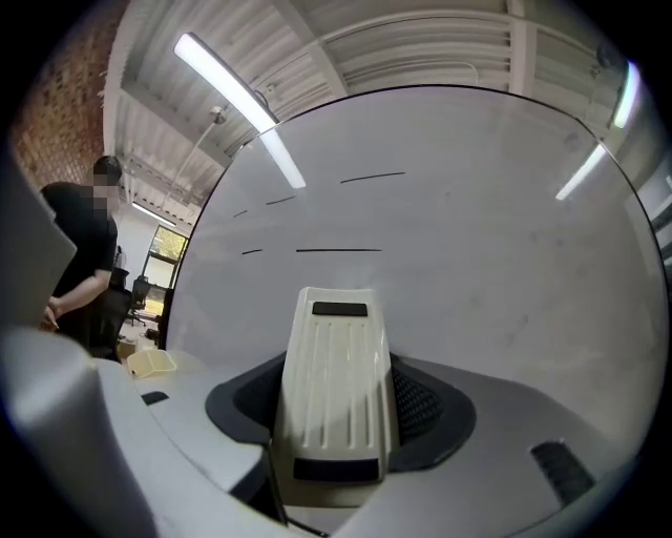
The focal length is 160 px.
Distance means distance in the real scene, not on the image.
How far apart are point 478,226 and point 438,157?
0.10 meters

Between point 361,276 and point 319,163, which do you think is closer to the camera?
point 361,276

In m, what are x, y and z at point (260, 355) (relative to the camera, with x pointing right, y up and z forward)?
(-0.089, -0.102, 0.161)

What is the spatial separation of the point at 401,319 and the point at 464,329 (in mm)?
52

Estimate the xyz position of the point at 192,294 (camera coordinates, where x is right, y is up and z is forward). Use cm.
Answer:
(-31.5, -5.8, 27.3)

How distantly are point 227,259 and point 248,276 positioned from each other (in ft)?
0.27

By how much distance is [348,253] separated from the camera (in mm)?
157

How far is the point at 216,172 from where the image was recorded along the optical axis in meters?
2.25

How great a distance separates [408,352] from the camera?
11.1 centimetres

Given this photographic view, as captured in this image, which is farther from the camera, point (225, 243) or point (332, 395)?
point (225, 243)

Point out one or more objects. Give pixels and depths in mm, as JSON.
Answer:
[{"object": "eraser", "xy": [336, 379], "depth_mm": 73}]

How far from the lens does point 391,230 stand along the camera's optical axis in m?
0.15

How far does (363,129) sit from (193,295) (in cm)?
46.4

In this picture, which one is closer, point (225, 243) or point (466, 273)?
point (466, 273)

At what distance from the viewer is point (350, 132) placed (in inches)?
9.00

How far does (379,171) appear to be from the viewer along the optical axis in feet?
0.57

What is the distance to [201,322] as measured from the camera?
0.761 feet

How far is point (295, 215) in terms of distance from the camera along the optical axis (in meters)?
0.20
